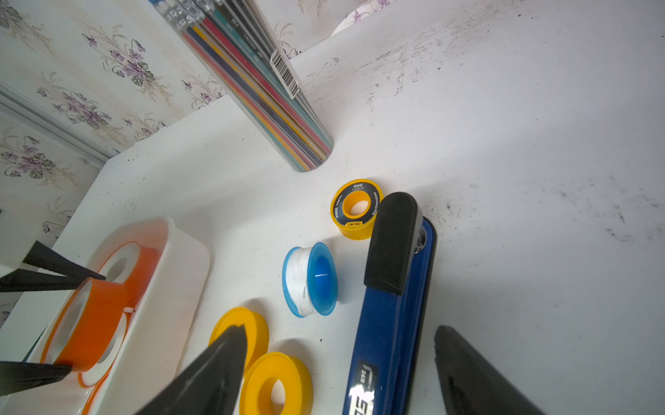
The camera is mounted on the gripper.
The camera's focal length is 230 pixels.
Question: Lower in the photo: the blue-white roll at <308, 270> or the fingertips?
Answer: The fingertips

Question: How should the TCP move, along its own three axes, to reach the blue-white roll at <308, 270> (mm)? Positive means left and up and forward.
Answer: [21, -29, 73]

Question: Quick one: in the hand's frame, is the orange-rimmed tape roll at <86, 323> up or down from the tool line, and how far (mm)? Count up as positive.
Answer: -75

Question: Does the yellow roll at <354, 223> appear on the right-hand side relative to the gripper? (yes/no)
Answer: Yes

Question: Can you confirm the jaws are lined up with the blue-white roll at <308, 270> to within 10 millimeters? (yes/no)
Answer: No

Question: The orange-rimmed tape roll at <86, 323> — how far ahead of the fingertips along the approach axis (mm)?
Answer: 64

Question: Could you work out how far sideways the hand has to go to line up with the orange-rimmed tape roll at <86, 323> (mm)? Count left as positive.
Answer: 201

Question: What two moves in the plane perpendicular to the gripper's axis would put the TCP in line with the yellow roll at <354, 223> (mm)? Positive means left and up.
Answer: [-17, -21]

